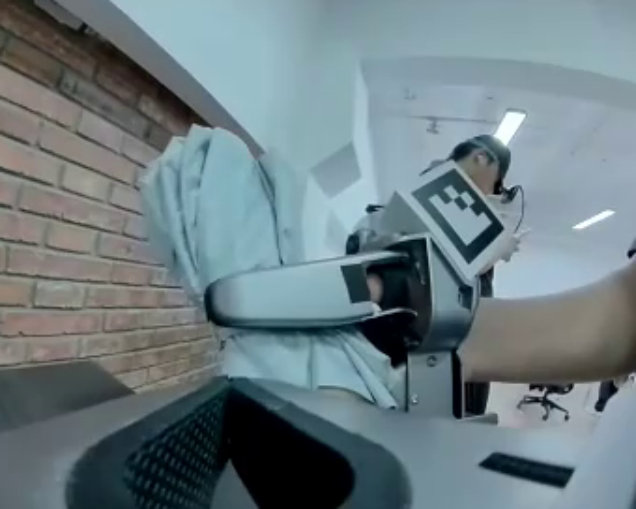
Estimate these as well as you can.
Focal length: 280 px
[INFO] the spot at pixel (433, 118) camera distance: 123 in
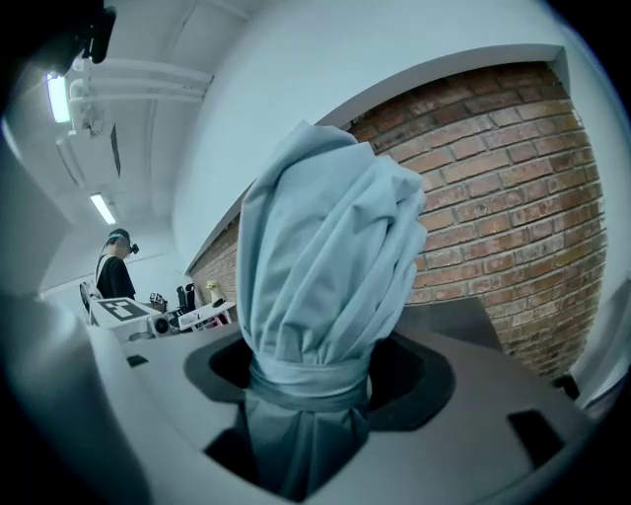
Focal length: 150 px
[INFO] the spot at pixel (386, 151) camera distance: 16 in
